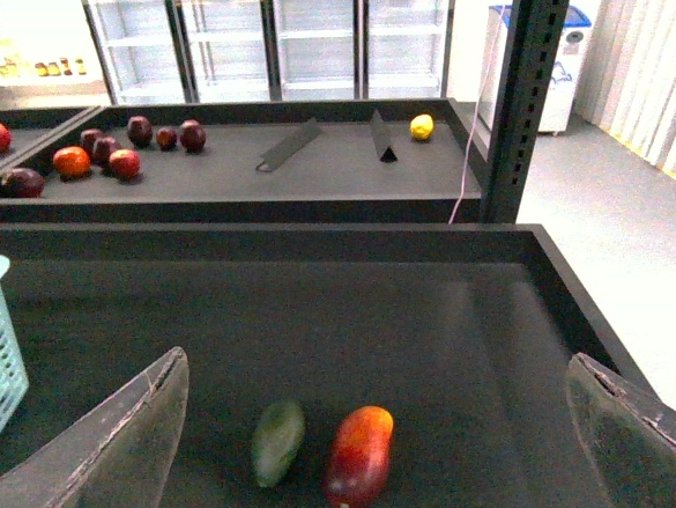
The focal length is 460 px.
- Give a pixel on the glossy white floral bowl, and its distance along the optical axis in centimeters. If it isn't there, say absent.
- absent
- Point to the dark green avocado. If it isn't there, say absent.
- 277,440
